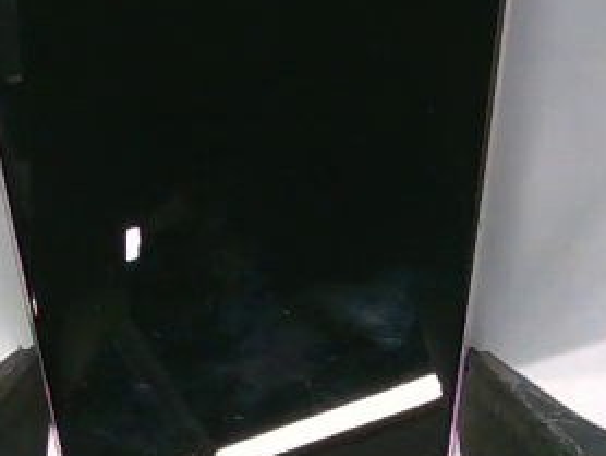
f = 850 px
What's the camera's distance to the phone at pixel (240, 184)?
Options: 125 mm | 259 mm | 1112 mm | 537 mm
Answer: 125 mm
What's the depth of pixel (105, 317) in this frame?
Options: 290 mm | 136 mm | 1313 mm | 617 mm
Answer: 136 mm
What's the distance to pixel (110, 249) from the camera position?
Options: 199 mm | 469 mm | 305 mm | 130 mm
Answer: 130 mm
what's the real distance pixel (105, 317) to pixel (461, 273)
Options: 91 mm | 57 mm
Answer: 57 mm
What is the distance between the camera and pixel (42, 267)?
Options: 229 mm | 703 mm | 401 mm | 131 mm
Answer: 131 mm
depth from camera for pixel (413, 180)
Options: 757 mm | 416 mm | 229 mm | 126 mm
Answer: 126 mm
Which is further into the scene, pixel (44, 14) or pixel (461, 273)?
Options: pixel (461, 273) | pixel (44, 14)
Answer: pixel (461, 273)
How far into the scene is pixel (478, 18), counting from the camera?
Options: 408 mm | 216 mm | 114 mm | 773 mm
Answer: 114 mm
